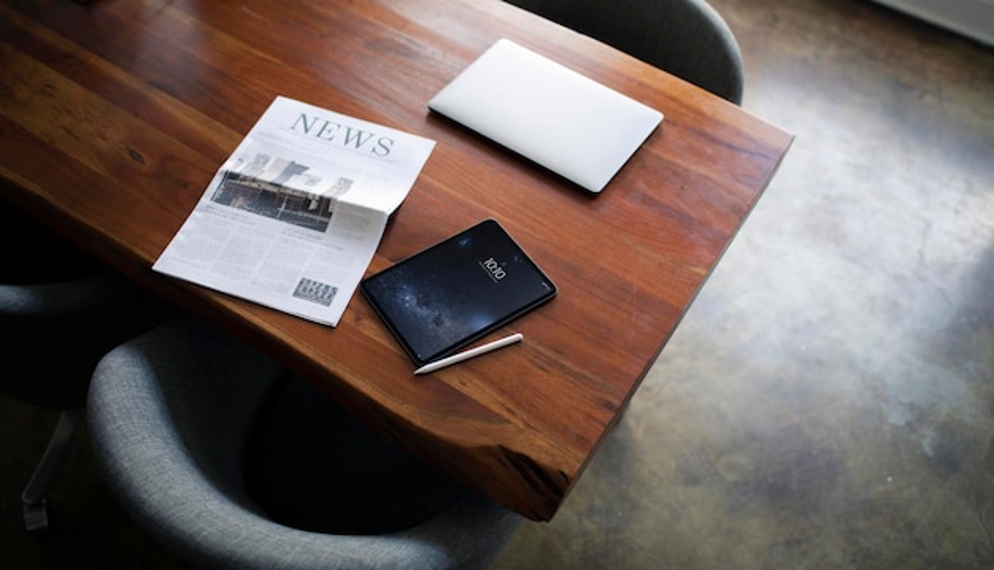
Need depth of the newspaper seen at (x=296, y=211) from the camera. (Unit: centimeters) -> Around 146.9 centimeters.
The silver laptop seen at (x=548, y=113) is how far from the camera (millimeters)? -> About 1574 millimeters.
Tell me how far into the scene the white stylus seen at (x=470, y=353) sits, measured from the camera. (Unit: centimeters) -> Around 134.0 centimeters.
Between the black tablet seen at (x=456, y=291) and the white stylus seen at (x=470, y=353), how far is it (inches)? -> Best guess: 3.9 inches.
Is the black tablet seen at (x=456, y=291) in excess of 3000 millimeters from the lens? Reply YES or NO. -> NO
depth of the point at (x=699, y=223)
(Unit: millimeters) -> It's roughly 1493 millimeters from the lens.
